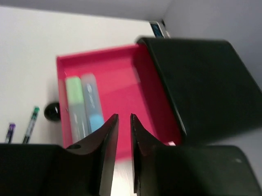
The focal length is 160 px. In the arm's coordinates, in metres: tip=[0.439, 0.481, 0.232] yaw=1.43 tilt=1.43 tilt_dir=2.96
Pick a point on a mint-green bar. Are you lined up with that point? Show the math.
Mint-green bar: pixel (76, 102)
Going straight down, the gripper lands at: (93, 158)
Offset right in the image ~ -0.049 m
Offset up in the image ~ 0.053 m
Image right, in the arm's axes = (cos(yaw), sin(yaw)) = (cos(1.43), sin(1.43)) = (0.140, 0.990)
Image up, in the arm's axes = (-sin(yaw), cos(yaw)) = (-0.990, 0.140)
Move = offset right * image right + offset up * image up = -0.049 * (0.140, 0.990) + 0.053 * (-0.990, 0.140) = (-0.059, -0.041) m
New position = tip + move = (0.439, 0.481) + (-0.059, -0.041) = (0.380, 0.440) m
Distance to move = sqrt((-0.059)**2 + (-0.041)**2) = 0.072 m
Lined up (within 0.02 m)? 0.072 >= 0.02, so no
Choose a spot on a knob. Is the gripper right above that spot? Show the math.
Knob: pixel (52, 111)
Going straight down, the gripper lands at: (93, 158)
Offset right in the image ~ -0.077 m
Offset up in the image ~ 0.037 m
Image right, in the arm's axes = (cos(yaw), sin(yaw)) = (cos(1.43), sin(1.43)) = (0.140, 0.990)
Image up, in the arm's axes = (-sin(yaw), cos(yaw)) = (-0.990, 0.140)
Move = offset right * image right + offset up * image up = -0.077 * (0.140, 0.990) + 0.037 * (-0.990, 0.140) = (-0.047, -0.071) m
New position = tip + move = (0.439, 0.481) + (-0.047, -0.071) = (0.392, 0.410) m
Distance to move = sqrt((-0.047)**2 + (-0.071)**2) = 0.085 m
Lined up (within 0.02 m)? 0.085 >= 0.02, so no
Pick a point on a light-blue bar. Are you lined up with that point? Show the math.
Light-blue bar: pixel (92, 102)
Going straight down, the gripper lands at: (93, 158)
Offset right in the image ~ -0.026 m
Offset up in the image ~ 0.056 m
Image right, in the arm's axes = (cos(yaw), sin(yaw)) = (cos(1.43), sin(1.43)) = (0.140, 0.990)
Image up, in the arm's axes = (-sin(yaw), cos(yaw)) = (-0.990, 0.140)
Move = offset right * image right + offset up * image up = -0.026 * (0.140, 0.990) + 0.056 * (-0.990, 0.140) = (-0.059, -0.018) m
New position = tip + move = (0.439, 0.481) + (-0.059, -0.018) = (0.380, 0.463) m
Distance to move = sqrt((-0.059)**2 + (-0.018)**2) = 0.062 m
Lined up (within 0.02 m)? 0.062 >= 0.02, so no
